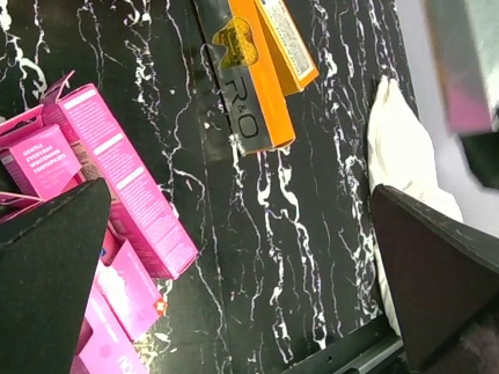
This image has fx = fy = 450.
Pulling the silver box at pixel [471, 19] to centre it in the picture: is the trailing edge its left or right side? Right
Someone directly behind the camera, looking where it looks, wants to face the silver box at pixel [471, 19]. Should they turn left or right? Right
